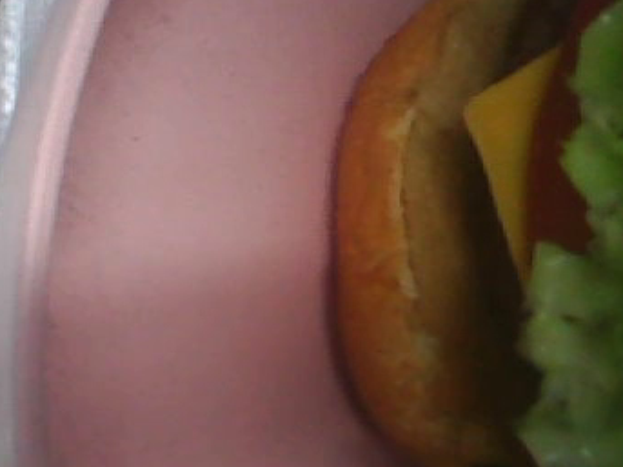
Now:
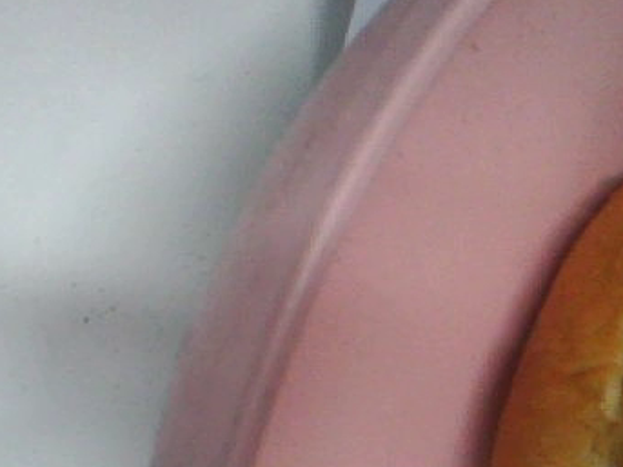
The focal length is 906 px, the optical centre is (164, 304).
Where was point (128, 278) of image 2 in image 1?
out of view
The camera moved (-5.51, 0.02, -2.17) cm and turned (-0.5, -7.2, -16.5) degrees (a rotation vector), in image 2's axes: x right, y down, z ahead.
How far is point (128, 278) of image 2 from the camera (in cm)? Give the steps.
Match in image 1: out of view, so can't triangulate
Depth ≈ 18.6 cm
